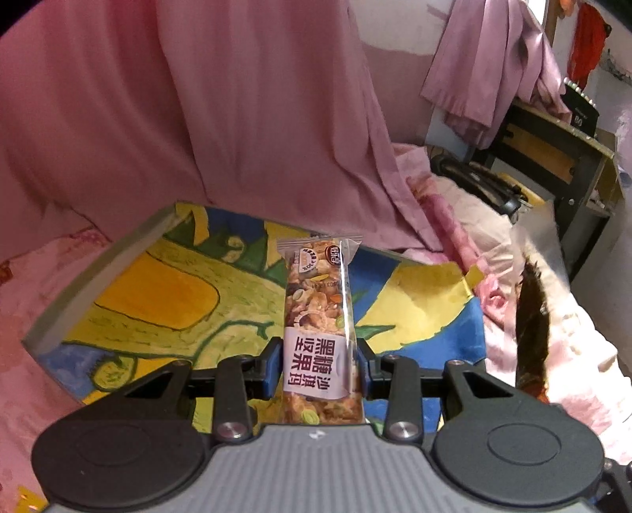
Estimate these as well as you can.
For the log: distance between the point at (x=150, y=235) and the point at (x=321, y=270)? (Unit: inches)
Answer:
9.7 in
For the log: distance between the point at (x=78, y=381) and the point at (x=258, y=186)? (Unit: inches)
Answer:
14.7 in
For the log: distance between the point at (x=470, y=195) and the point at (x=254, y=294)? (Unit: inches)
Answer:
14.7 in
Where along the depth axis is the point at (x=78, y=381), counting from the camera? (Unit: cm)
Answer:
Roughly 16.5 cm.
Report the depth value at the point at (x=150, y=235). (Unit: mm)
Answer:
Roughly 296 mm from the viewpoint.
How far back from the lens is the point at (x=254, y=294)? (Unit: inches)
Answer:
Depth: 10.9 in.
